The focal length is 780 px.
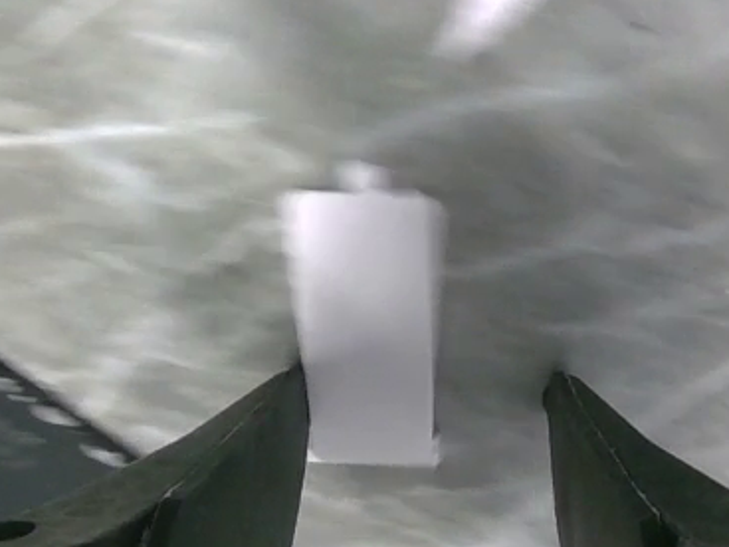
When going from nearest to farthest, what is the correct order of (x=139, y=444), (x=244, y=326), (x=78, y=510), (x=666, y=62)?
(x=78, y=510) < (x=666, y=62) < (x=244, y=326) < (x=139, y=444)

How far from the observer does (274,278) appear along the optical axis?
139 mm

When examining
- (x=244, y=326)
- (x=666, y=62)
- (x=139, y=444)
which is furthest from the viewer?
(x=139, y=444)

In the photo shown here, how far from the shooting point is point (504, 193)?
0.410 ft

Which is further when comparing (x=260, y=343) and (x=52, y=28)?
(x=260, y=343)

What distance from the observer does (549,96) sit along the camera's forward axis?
0.378 feet

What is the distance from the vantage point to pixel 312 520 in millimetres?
175

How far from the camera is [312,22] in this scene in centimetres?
11.4

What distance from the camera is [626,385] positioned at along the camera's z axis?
0.144 m

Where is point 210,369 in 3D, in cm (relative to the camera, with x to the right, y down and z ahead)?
(-2.9, 1.8, 15.3)

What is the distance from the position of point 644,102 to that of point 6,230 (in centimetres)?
10.7

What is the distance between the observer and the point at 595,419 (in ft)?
0.364

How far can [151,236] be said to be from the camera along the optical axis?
0.451ft

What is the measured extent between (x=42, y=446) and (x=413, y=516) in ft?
0.259

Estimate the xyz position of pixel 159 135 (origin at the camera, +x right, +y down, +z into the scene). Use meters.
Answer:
(-0.032, -0.021, 0.127)

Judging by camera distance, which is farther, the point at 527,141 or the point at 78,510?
the point at 527,141

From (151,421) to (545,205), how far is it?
3.58 inches

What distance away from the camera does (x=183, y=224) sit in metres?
0.135

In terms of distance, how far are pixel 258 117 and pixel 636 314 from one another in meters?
0.072

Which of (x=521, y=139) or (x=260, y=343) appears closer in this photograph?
(x=521, y=139)

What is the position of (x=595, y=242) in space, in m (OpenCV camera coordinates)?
(0.039, -0.005, 0.128)

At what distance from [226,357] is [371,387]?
0.091 ft

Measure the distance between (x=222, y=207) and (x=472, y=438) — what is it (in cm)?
6.7
